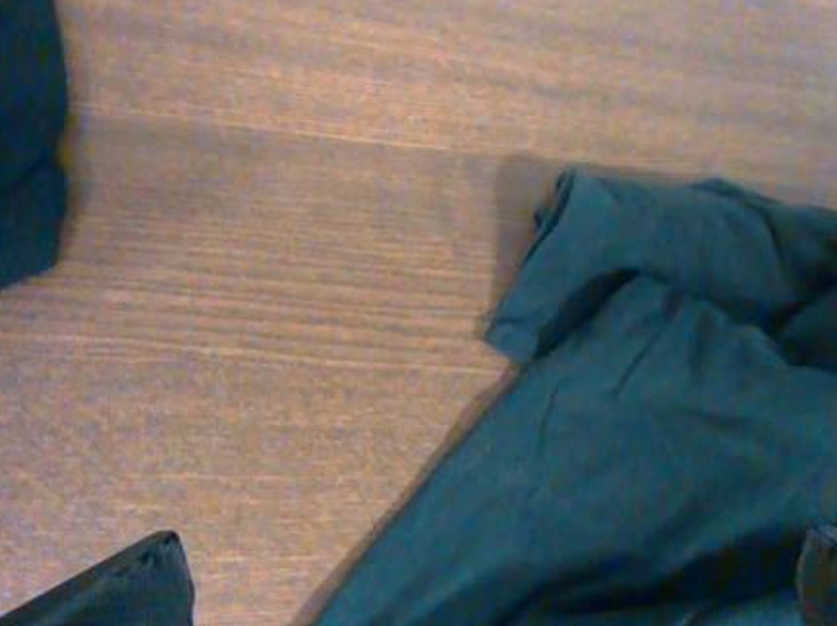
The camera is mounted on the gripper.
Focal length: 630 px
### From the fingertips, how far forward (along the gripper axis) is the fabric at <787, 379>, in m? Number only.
0.185

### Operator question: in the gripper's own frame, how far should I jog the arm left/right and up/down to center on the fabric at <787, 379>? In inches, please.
5.4 to the right, 2.9 down

